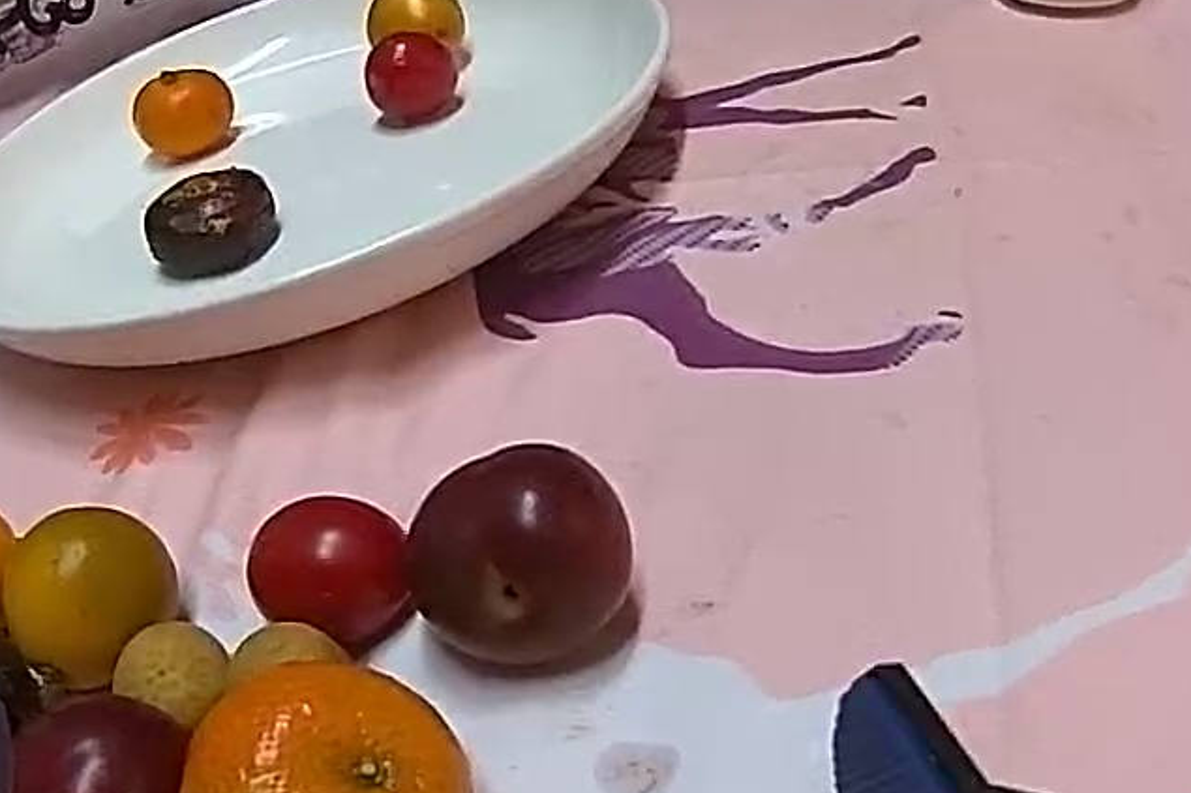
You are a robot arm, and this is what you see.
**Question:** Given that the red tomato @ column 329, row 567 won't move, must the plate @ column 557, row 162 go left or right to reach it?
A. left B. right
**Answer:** A

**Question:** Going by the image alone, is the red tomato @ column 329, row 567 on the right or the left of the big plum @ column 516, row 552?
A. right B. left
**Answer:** B

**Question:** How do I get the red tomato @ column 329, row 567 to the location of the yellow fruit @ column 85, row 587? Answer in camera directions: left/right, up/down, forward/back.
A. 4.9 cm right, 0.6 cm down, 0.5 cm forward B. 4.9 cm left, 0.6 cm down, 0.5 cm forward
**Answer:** B

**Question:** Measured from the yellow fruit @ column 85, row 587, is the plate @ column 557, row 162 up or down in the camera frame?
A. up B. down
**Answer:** A

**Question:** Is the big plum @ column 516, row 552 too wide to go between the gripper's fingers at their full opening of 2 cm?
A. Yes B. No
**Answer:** A

